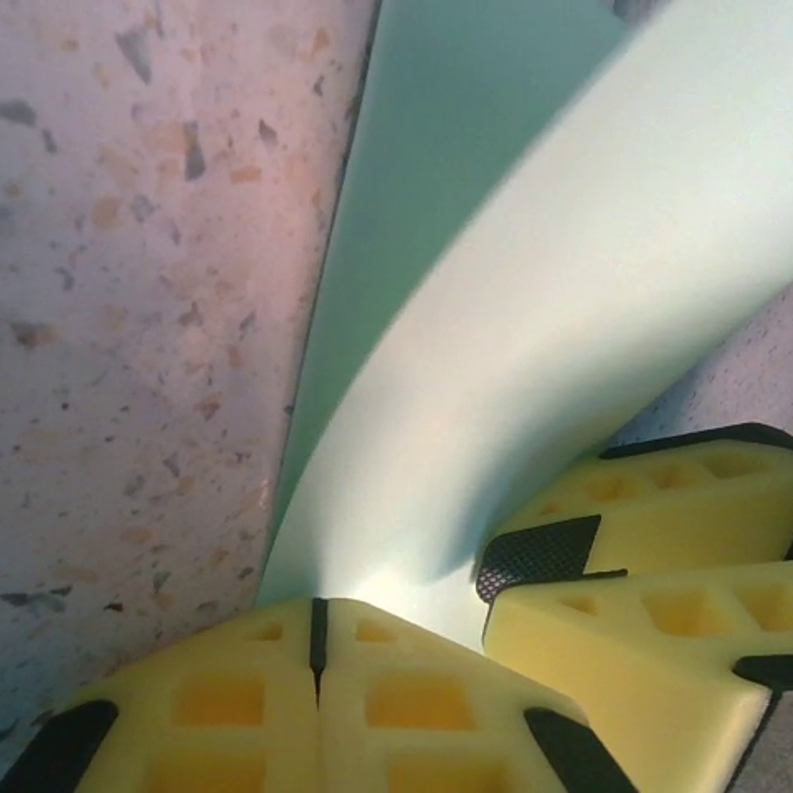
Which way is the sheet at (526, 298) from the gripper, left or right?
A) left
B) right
B)
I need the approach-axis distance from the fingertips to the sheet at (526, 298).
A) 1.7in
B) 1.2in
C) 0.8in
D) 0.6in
B)
